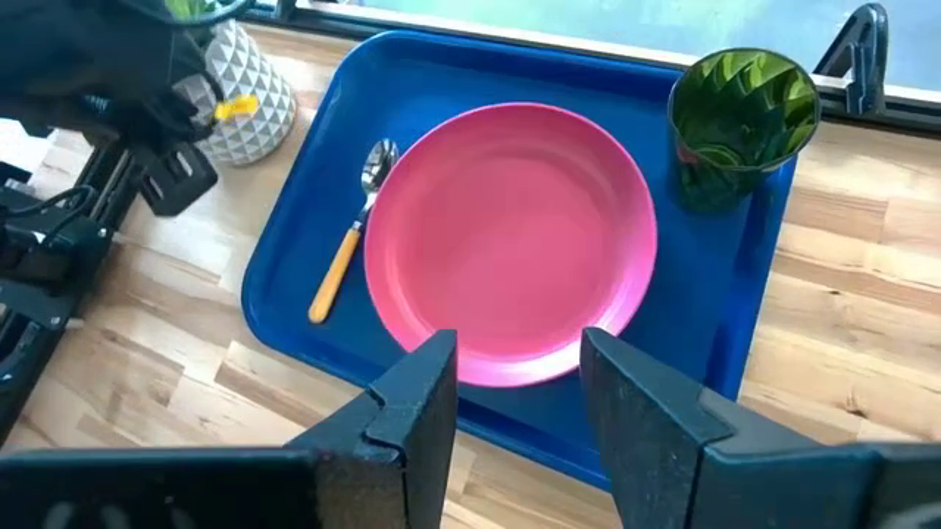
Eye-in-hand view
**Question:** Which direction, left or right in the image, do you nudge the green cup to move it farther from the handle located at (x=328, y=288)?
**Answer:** right

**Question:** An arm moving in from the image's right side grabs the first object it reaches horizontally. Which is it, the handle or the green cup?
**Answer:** the green cup

